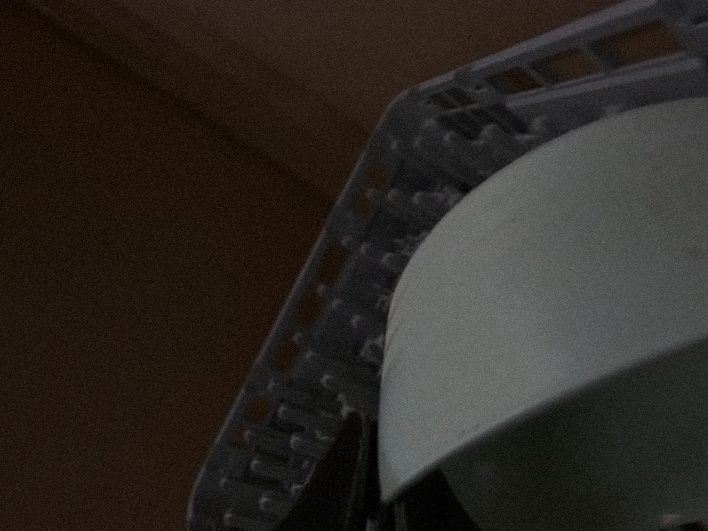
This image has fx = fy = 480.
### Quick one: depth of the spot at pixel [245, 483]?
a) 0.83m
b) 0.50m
b

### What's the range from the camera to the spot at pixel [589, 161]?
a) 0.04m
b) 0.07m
b

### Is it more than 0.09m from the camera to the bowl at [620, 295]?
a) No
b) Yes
a

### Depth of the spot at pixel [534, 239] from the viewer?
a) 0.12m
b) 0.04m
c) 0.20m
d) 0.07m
d

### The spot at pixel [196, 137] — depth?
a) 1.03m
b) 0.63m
b

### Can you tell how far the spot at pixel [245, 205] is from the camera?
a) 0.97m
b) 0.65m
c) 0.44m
b

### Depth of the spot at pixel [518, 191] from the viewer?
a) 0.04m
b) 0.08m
b

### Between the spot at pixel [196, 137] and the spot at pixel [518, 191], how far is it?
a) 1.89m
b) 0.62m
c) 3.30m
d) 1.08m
b

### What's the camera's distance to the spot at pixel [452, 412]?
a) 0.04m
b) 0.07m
b

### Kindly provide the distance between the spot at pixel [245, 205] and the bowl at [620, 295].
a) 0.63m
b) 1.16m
a

